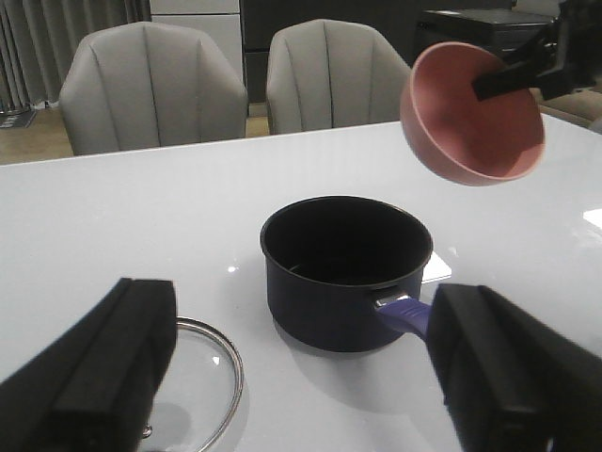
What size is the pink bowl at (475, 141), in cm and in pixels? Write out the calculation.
Real span ≈ 13.1 cm
Edges: (472, 45), (472, 185)
Apparent span = 185 − 45 = 140 px
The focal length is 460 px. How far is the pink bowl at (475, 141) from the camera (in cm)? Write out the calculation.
Distance = focal length × real span / apparent span = 460 × 13.1 / 140 = 43.0 cm
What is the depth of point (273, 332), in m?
0.463
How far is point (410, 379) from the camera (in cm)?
41.2
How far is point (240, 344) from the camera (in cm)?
45.1
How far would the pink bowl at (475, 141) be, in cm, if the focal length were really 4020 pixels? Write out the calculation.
Distance = focal length × real span / apparent span = 4020 × 13.1 / 140 = 376.2 cm
